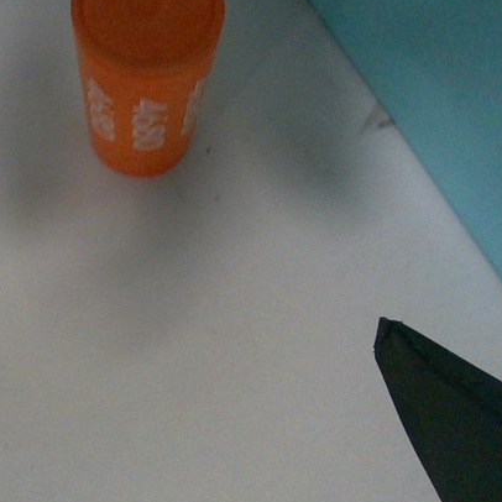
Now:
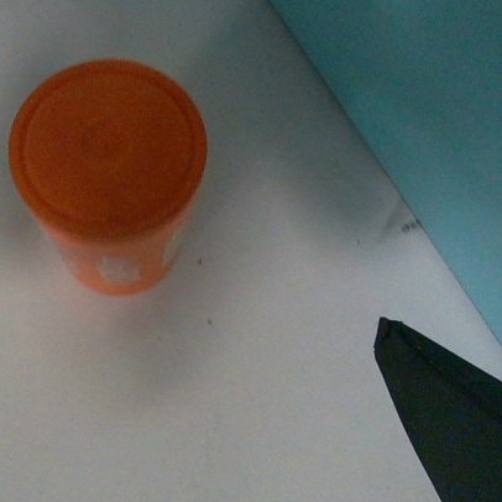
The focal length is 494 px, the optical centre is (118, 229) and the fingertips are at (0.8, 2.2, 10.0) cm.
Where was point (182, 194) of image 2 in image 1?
[206, 41]
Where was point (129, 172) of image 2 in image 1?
[165, 24]
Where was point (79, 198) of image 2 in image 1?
[127, 42]
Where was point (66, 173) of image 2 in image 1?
[116, 25]
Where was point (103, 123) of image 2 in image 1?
out of view
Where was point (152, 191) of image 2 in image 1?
[183, 37]
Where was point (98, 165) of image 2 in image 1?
[141, 19]
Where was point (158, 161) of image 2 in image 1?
[188, 17]
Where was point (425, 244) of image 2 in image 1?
[398, 138]
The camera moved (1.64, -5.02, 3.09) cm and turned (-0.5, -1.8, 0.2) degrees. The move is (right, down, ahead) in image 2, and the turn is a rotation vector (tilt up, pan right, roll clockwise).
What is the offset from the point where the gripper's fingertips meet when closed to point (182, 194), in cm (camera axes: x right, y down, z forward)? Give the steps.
Same point in image 1: (206, 41)
Lens distortion: small
Without the rotation = (206, 41) rotated by (0.5, 1.8, -0.2) degrees = (222, 35)
Disparity in y = 35 - 194 = -159 px
Pixels from centre = 35 - 229 = -194 px
Depth = (focal length × move down - pixels from centre × move ahead) / disparity = (494 × (-5.02) - (-194) × 3.09) / (-159) = (-2479.88 - (-599.46)) / (-159) = -1880.42 / (-159) = 11.8 cm
Right of the camera = (x - centre x) × depth / focal length = (182 - 118) × 11.8 / 494 = 1.5 cm
Down from the camera = (y - centre y) × depth / focal length = (194 - 229) × 11.8 / 494 = -0.8 cm
From the fingertips = (right, down, depth) - fingertips = (1.5, -0.8, 11.8) - (0.8, 2.2, 10.0) = (0.7, -3.0, 1.8) cm
Between the fingers? no
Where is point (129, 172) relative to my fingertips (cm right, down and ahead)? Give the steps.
Same point in image 1: (165, 24)
Lens distortion: small
Without the rotation = (165, 24) rotated by (0.5, 1.8, -0.2) degrees = (180, 18)
Disparity in y = 18 - 172 = -154 px
Pixels from centre = 18 - 229 = -211 px
Depth = (focal length × move down - pixels from centre × move ahead) / disparity = (494 × (-5.02) - (-211) × 3.09) / (-154) = (-2479.88 - (-651.99)) / (-154) = -1827.89 / (-154) = 11.9 cm
Right of the camera = (x - centre x) × depth / focal length = (129 - 118) × 11.9 / 494 = 0.3 cm
Down from the camera = (y - centre y) × depth / focal length = (172 - 229) × 11.9 / 494 = -1.4 cm
From the fingertips = (right, down, depth) - fingertips = (0.3, -1.4, 11.9) - (0.8, 2.2, 10.0) = (-0.5, -3.6, 1.9) cm
Between the fingers? no
